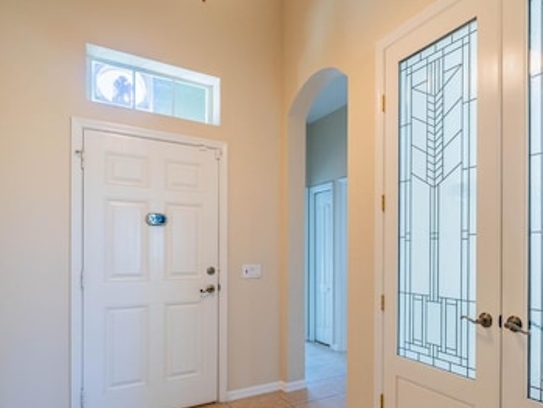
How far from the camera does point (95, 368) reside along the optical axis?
309cm

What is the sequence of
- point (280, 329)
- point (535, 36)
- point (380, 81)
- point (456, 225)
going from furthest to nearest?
1. point (280, 329)
2. point (380, 81)
3. point (456, 225)
4. point (535, 36)

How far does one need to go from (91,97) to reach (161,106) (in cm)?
49

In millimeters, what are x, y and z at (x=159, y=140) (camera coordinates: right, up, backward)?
(-844, 478, -3446)

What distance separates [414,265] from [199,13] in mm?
2904

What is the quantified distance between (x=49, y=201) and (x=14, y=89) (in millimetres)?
774

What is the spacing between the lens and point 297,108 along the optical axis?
383cm

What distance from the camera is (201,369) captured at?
3.40m

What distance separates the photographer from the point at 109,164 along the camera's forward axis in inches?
130

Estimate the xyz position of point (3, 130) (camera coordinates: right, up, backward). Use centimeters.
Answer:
(-172, 46, -308)

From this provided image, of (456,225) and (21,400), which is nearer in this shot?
(456,225)

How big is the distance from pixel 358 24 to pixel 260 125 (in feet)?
4.39

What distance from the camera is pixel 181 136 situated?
138 inches

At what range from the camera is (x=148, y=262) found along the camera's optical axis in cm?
332

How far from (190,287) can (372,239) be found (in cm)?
170

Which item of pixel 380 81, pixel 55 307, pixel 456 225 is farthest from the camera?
pixel 55 307

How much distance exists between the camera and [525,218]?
1.54 meters

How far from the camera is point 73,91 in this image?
3275 mm

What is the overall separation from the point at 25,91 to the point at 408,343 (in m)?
3.09

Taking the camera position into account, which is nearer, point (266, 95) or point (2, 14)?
point (2, 14)

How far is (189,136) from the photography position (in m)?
3.55

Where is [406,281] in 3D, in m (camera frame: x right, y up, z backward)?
(0.84, -0.47, -2.21)
